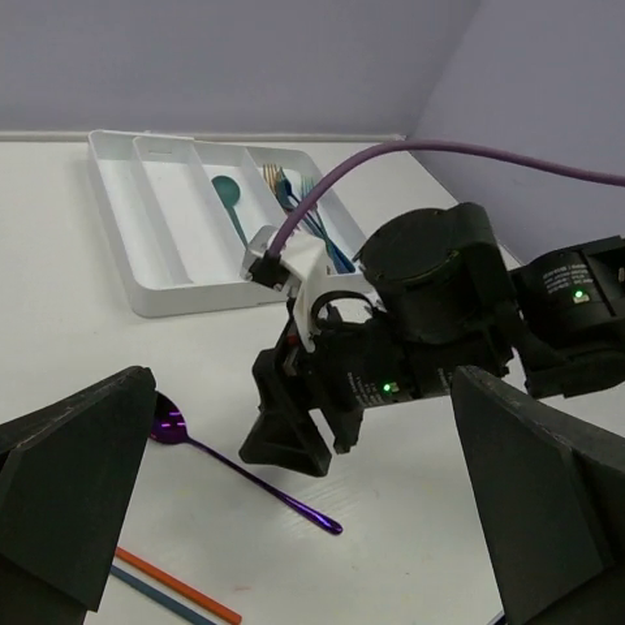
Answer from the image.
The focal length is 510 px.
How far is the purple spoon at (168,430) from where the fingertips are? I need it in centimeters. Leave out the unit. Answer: 31.5
